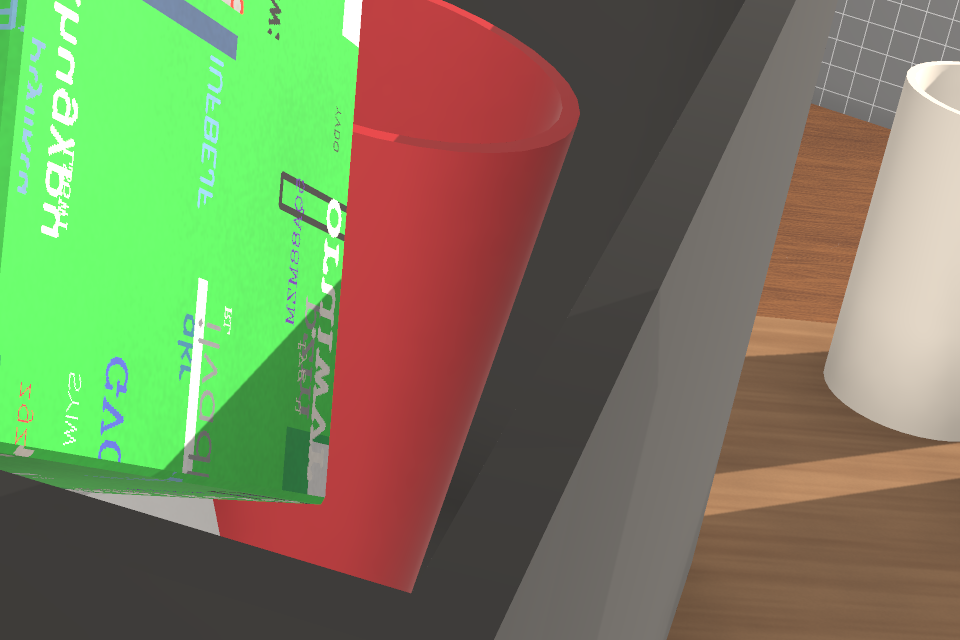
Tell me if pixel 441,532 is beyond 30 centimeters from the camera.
Yep

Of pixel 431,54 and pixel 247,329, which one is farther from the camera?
pixel 431,54

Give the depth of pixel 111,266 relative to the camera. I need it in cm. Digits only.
17.8

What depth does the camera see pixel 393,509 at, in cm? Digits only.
32.7

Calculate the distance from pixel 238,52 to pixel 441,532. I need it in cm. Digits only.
36.7

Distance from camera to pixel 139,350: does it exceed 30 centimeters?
Nope

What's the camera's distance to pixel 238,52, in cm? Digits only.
20.3

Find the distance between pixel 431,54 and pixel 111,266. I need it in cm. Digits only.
18.0

